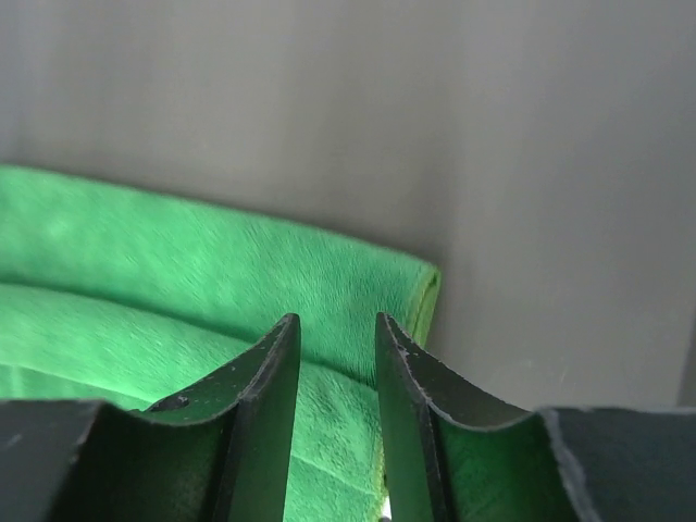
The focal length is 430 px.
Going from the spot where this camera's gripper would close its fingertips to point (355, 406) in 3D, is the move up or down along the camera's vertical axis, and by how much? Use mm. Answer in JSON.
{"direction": "down", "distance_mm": 35}

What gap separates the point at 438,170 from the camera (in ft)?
0.574

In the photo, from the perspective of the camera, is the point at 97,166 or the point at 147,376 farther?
the point at 97,166

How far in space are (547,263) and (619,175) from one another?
41 millimetres

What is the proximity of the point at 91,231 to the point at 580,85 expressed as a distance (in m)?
0.223

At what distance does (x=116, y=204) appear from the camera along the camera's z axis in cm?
20.0

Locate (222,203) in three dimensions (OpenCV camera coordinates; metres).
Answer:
(-0.060, -0.029, 0.204)

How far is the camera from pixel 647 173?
154 mm

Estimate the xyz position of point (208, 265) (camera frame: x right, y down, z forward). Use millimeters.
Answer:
(-62, 1, 190)

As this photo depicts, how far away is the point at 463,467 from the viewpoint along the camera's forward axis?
50 mm

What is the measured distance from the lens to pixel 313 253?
174 millimetres

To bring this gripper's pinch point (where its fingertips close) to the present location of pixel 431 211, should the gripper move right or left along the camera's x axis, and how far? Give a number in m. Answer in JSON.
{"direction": "right", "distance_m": 0.038}

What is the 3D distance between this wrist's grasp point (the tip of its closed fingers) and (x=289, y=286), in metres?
0.038

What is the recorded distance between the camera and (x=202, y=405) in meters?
0.072

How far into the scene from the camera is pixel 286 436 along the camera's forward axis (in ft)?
0.354

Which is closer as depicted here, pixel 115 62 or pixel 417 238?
pixel 417 238

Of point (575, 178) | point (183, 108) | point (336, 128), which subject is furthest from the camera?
point (183, 108)

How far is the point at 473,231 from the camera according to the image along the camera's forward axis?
172 mm

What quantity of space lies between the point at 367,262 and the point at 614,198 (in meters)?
0.096

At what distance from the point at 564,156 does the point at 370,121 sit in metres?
0.079

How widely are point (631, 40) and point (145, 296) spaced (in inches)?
8.89

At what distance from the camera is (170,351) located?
0.186 meters

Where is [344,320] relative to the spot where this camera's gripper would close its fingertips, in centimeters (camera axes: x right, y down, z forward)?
(0.2, 0.2, 2.2)

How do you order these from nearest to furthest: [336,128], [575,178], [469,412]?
[469,412] → [575,178] → [336,128]

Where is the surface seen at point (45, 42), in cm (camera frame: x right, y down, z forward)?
(-16.7, -12.2, 23.2)

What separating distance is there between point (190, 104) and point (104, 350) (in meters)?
0.123

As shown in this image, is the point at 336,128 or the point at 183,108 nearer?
the point at 336,128
